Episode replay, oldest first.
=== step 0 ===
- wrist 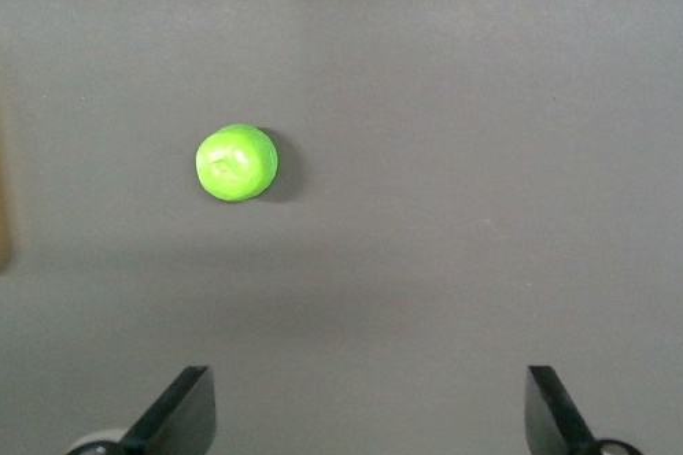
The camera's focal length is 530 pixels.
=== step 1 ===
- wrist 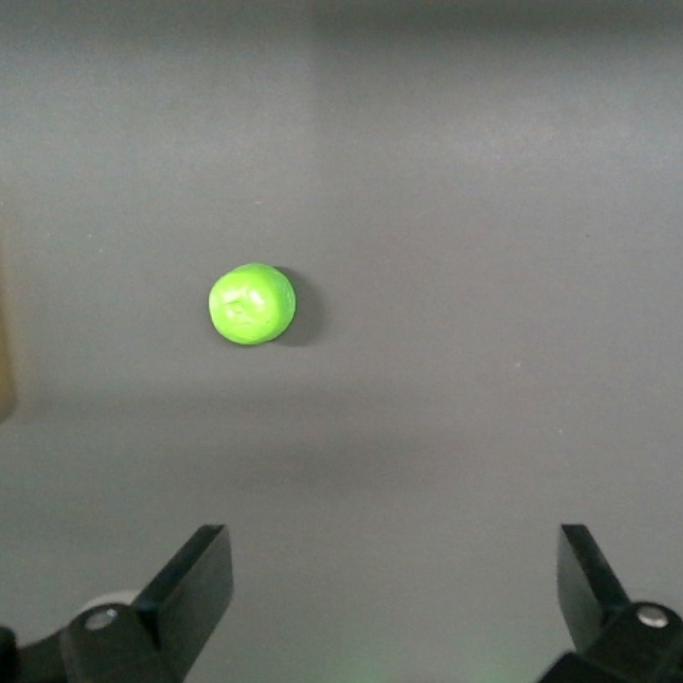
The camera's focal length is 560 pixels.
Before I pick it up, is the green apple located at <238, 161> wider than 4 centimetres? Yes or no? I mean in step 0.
Yes
